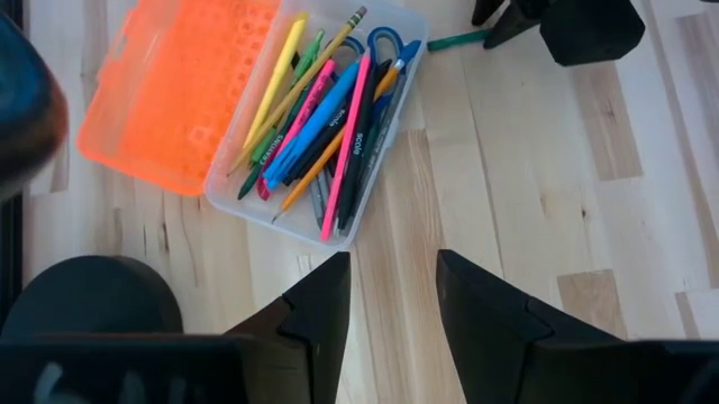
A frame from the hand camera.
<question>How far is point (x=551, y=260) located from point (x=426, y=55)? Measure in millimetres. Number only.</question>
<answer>217</answer>
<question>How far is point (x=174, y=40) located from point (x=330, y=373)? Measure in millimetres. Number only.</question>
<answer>396</answer>
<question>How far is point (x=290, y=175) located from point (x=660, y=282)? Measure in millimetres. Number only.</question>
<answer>322</answer>
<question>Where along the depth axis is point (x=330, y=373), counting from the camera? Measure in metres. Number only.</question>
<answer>0.077</answer>
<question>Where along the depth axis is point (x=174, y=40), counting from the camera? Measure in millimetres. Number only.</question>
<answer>364</answer>
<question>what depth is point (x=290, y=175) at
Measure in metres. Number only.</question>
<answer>0.316</answer>
